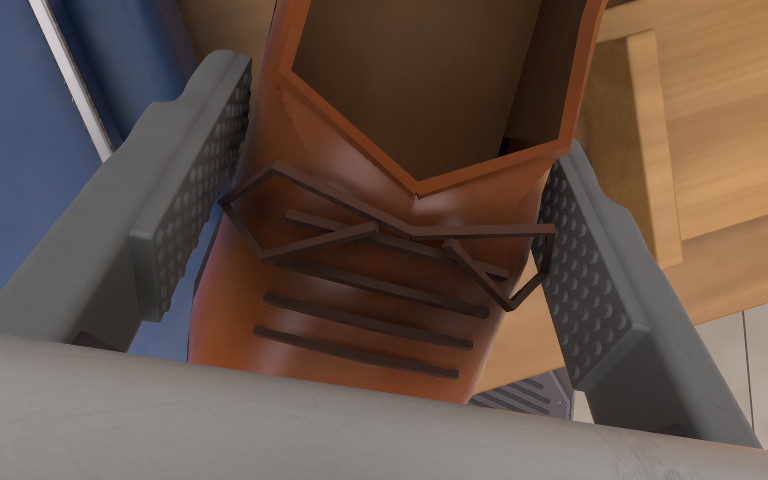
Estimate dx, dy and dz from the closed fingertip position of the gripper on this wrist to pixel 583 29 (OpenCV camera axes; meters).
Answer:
(0.035, -0.006, -0.047)

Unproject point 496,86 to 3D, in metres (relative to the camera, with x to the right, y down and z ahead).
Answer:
(0.034, -0.046, 0.147)

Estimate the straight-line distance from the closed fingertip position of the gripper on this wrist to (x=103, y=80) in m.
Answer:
0.154

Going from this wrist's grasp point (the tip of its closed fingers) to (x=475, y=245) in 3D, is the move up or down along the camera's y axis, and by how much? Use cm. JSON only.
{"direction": "down", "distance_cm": 3.5}

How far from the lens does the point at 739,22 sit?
282mm

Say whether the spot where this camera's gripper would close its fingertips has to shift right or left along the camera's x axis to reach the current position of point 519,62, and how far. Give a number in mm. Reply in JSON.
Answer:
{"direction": "right", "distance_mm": 37}

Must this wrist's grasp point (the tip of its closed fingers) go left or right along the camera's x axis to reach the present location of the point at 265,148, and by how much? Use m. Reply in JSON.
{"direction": "left", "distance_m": 0.027}

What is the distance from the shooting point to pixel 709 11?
0.916 feet

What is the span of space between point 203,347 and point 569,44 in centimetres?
11.6

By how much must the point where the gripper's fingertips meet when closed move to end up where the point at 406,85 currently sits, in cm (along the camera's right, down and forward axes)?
(0.4, -1.2, 0.4)

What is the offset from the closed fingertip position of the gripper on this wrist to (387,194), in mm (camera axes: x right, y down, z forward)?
(-2, 26, -52)

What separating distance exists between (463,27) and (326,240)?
8.7 centimetres

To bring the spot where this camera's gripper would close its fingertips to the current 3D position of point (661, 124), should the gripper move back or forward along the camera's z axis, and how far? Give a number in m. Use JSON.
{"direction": "forward", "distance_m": 0.095}

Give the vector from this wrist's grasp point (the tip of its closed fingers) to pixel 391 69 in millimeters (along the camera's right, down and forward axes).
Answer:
(-1, -16, 2)

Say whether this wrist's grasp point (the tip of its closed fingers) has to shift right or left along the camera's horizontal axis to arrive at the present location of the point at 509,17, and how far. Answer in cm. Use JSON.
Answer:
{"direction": "right", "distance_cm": 3.2}

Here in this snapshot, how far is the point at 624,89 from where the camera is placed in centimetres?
23.9

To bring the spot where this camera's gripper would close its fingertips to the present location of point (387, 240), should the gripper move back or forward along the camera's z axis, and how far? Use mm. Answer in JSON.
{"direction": "back", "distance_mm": 55}

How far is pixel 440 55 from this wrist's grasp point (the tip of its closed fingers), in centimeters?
2.3

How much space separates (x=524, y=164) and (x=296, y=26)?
4.9cm

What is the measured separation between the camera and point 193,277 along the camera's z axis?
0.247 m
